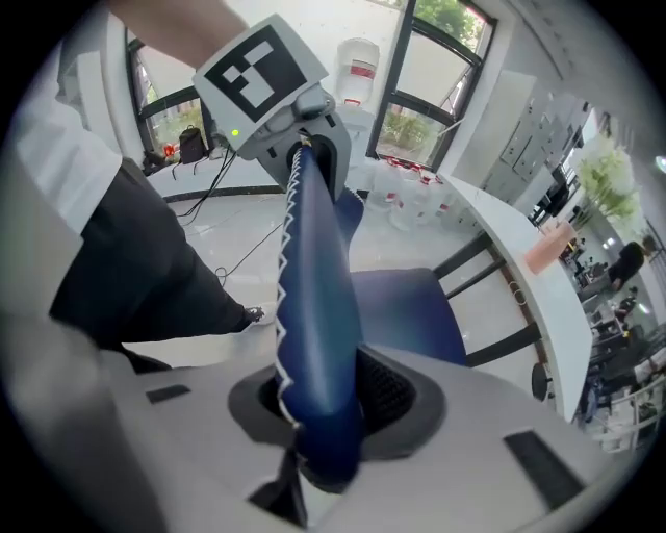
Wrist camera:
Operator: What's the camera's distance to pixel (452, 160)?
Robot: Roughly 138.5 cm from the viewpoint.
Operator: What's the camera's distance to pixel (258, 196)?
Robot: Roughly 136.6 cm from the viewpoint.
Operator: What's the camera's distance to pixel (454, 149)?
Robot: Roughly 131.6 cm from the viewpoint.
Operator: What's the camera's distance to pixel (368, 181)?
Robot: Roughly 142.5 cm from the viewpoint.
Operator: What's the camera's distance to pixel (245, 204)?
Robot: Roughly 127.0 cm from the viewpoint.
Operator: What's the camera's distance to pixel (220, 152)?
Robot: Roughly 101.9 cm from the viewpoint.
